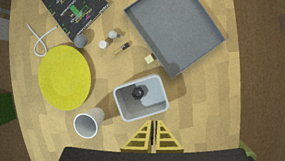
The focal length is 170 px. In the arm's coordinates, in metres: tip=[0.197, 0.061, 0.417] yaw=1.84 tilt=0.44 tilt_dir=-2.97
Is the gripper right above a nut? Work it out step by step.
Nut: pixel (137, 89)
Where the gripper would land: (156, 81)
Offset right in the picture ≈ -0.053 m
Offset up in the picture ≈ -0.020 m
Picture right, in the arm's axes = (cos(yaw), sin(yaw)) = (cos(1.84), sin(1.84)) = (-0.266, 0.964)
Picture up, in the arm's axes = (-sin(yaw), cos(yaw)) = (-0.964, -0.266)
Move = offset right * picture right + offset up * picture up = -0.053 * (-0.266, 0.964) + (-0.020) * (-0.964, -0.266) = (0.033, -0.046) m
New position = tip + move = (0.197, 0.061) + (0.033, -0.046) = (0.230, 0.015) m
Length of the move = sqrt(0.033^2 + (-0.046)^2) = 0.057 m
Lined up (within 0.02 m)? 0.057 >= 0.02, so no
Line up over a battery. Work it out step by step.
Battery: pixel (121, 48)
Where the gripper would land: (156, 81)
Offset right in the picture ≈ -0.098 m
Offset up in the picture ≈ 0.097 m
Picture right, in the arm's axes = (cos(yaw), sin(yaw)) = (cos(1.84), sin(1.84)) = (-0.266, 0.964)
Picture up, in the arm's axes = (-sin(yaw), cos(yaw)) = (-0.964, -0.266)
Move = offset right * picture right + offset up * picture up = -0.098 * (-0.266, 0.964) + 0.097 * (-0.964, -0.266) = (-0.067, -0.120) m
New position = tip + move = (0.197, 0.061) + (-0.067, -0.120) = (0.130, -0.059) m
Length of the move = sqrt((-0.067)^2 + (-0.120)^2) = 0.137 m
Lined up already (within 0.02 m)? 0.137 >= 0.02, so no
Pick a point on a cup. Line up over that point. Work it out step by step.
Cup: pixel (87, 123)
Where the gripper would land: (156, 81)
Offset right in the picture ≈ -0.208 m
Offset up in the picture ≈ -0.120 m
Picture right, in the arm's axes = (cos(yaw), sin(yaw)) = (cos(1.84), sin(1.84)) = (-0.266, 0.964)
Picture up, in the arm's axes = (-sin(yaw), cos(yaw)) = (-0.964, -0.266)
Move = offset right * picture right + offset up * picture up = -0.208 * (-0.266, 0.964) + (-0.120) * (-0.964, -0.266) = (0.171, -0.169) m
New position = tip + move = (0.197, 0.061) + (0.171, -0.169) = (0.368, -0.108) m
Length of the move = sqrt(0.171^2 + (-0.169)^2) = 0.240 m
Lined up already (within 0.02 m)? 0.240 >= 0.02, so no
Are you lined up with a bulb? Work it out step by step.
Bulb: pixel (113, 35)
Where the gripper would land: (156, 81)
Offset right in the picture ≈ -0.120 m
Offset up in the picture ≈ 0.137 m
Picture right, in the arm's axes = (cos(yaw), sin(yaw)) = (cos(1.84), sin(1.84)) = (-0.266, 0.964)
Picture up, in the arm's axes = (-sin(yaw), cos(yaw)) = (-0.964, -0.266)
Move = offset right * picture right + offset up * picture up = -0.120 * (-0.266, 0.964) + 0.137 * (-0.964, -0.266) = (-0.100, -0.152) m
New position = tip + move = (0.197, 0.061) + (-0.100, -0.152) = (0.097, -0.091) m
Length of the move = sqrt((-0.100)^2 + (-0.152)^2) = 0.182 m
Lined up (within 0.02 m)? 0.182 >= 0.02, so no
